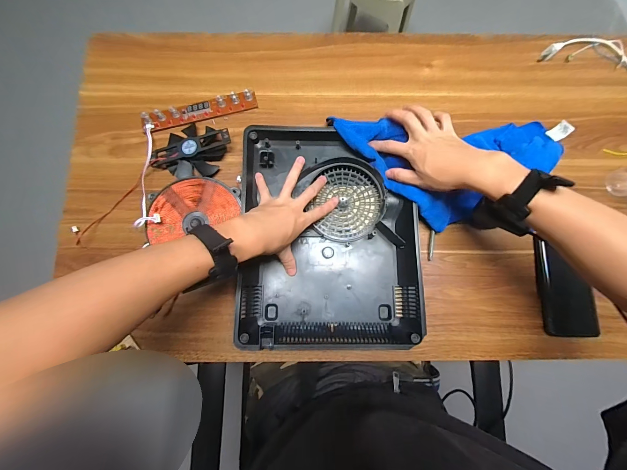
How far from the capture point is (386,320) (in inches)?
17.66

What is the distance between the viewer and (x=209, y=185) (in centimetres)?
47.7

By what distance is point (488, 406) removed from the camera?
0.518 metres

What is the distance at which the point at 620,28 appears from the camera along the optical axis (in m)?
1.442

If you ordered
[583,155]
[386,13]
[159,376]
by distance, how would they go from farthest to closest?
[386,13] → [583,155] → [159,376]

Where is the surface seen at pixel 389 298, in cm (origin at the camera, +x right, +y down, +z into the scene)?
(12.1, 10.2, 45.5)

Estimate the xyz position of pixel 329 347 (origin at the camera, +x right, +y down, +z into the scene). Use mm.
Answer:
(25, 177, 448)

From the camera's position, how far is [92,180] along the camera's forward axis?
499 mm

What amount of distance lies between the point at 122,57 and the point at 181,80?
0.394ft

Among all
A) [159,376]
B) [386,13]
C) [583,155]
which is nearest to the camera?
[159,376]

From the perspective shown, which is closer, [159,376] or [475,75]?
[159,376]

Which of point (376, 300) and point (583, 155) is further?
point (583, 155)

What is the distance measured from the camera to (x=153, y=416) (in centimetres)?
41.5

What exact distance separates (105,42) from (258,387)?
734mm

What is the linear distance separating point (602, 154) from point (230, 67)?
0.703m

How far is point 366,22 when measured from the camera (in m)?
1.299

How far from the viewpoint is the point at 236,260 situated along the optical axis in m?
0.326

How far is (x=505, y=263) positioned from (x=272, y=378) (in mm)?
498

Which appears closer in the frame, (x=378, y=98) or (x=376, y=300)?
(x=376, y=300)

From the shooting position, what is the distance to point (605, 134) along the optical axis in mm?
524

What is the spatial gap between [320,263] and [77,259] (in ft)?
1.381

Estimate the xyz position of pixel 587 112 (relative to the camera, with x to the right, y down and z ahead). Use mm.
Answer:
(516, -231, 536)

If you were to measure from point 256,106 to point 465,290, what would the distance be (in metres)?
0.485
